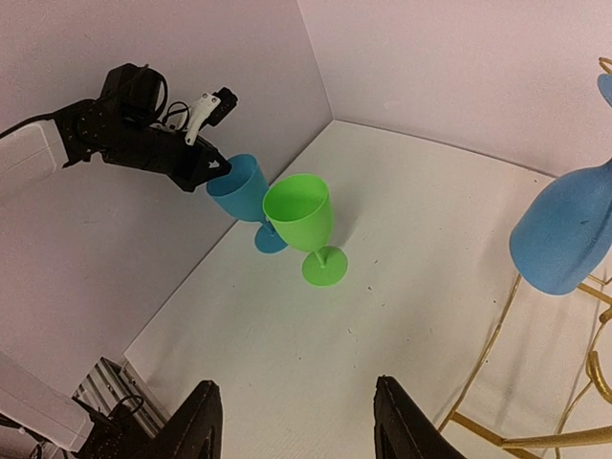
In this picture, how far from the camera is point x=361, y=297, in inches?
I'd say 19 in.
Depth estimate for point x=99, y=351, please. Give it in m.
Around 0.49 m.
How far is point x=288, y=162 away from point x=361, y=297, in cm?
Estimated: 37 cm.
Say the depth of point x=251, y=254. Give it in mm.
Close to 592 mm.
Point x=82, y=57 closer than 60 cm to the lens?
Yes
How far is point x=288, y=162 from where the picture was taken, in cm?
About 73 cm from the camera.
